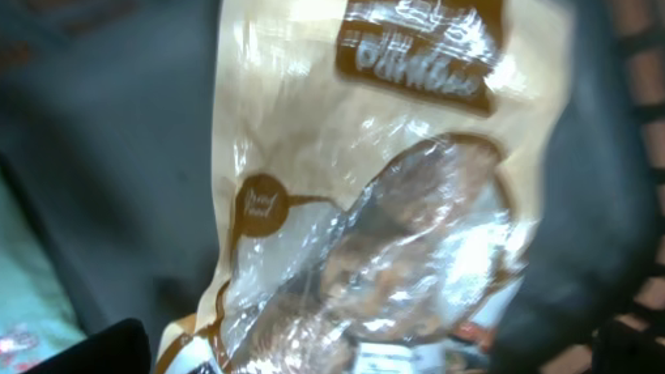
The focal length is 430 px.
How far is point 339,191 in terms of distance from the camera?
165 millimetres

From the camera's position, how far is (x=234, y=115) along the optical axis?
0.160m

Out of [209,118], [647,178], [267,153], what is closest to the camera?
[267,153]

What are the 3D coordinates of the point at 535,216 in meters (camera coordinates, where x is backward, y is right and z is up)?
(-0.192, 0.095, -0.014)

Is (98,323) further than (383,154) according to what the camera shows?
Yes

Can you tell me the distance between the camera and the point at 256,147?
0.527 ft

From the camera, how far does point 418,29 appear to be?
0.163m

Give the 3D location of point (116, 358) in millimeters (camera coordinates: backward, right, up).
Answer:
(-85, -42, -34)

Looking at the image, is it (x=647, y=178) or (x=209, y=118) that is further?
(x=647, y=178)

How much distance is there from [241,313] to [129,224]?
62mm

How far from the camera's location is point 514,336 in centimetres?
22.2

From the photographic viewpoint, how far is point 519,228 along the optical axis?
18.6 cm

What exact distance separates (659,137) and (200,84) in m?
0.215

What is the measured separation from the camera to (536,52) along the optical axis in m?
0.185

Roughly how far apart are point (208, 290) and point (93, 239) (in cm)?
5.8

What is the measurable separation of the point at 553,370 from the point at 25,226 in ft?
0.815

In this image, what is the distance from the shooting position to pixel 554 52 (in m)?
0.192

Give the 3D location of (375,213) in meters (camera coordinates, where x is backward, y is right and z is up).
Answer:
(-0.169, 0.017, -0.011)

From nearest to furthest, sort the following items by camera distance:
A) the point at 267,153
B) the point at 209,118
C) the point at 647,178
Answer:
the point at 267,153 < the point at 209,118 < the point at 647,178

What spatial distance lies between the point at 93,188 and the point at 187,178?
36 millimetres

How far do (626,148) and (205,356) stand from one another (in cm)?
22.6

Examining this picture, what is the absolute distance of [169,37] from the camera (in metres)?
0.170
